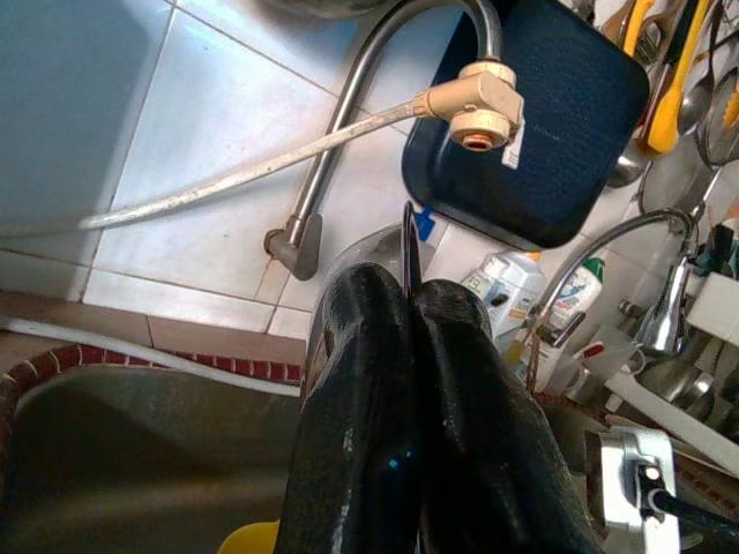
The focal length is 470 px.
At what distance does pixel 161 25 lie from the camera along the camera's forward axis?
1.242 feet

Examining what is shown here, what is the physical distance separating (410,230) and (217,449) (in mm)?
421

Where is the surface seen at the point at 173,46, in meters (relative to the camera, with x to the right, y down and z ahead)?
(-0.172, -0.198, 0.389)

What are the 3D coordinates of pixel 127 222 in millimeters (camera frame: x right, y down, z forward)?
(-225, -52, 416)

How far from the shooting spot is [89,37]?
1.169 ft

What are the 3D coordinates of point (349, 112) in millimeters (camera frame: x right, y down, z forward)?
(-27, -166, 459)

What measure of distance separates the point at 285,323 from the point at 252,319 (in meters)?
0.044

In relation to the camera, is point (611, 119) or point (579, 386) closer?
point (611, 119)

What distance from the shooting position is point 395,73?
19.56 inches

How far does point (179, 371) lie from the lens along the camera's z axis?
1.355 feet

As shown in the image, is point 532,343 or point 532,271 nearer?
point 532,271

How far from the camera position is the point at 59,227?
390 mm

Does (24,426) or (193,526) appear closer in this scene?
(24,426)

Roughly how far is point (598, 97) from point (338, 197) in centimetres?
34.7

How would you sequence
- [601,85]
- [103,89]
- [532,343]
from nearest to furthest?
1. [103,89]
2. [601,85]
3. [532,343]

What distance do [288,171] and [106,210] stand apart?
17.2 centimetres

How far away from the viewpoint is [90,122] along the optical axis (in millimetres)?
377

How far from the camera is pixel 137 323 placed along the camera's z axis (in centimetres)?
43.8

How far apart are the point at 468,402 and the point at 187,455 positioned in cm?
46.2

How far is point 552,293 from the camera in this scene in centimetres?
74.9

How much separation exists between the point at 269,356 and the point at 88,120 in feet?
0.906

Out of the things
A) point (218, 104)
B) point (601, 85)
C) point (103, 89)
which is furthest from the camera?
point (601, 85)

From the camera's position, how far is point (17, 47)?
0.337 m
